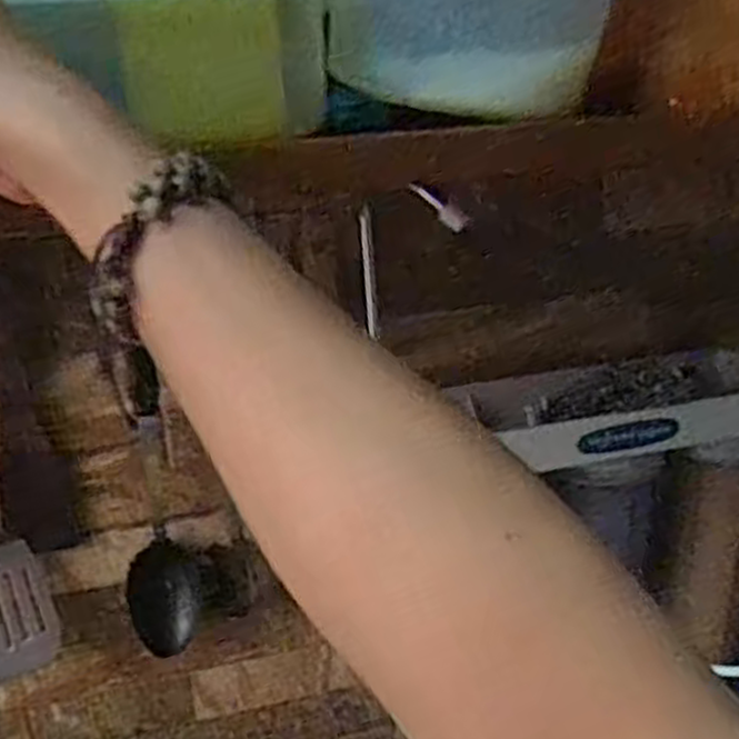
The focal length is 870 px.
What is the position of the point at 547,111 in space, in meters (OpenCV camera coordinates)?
(0.081, -0.118, 0.422)

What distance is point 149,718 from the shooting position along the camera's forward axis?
28.64 inches

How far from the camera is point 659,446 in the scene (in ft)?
2.25

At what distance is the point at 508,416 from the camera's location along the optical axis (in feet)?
2.33

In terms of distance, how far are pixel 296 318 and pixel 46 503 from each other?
0.52m

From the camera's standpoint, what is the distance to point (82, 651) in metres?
0.69

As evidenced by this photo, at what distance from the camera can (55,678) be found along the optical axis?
691 millimetres

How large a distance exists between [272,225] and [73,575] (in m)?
0.32

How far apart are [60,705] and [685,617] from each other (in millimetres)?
532

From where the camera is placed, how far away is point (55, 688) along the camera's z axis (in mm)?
694

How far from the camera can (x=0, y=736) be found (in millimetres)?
684

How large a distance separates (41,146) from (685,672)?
0.21 m

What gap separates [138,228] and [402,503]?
0.10 metres

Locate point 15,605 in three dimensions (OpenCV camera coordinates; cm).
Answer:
(-27.4, 18.2, 64.7)

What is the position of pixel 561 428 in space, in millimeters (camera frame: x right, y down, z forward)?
(147, 47, 682)

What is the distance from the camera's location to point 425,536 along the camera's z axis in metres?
0.20

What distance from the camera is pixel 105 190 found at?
0.742 feet

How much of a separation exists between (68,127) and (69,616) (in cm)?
54.9
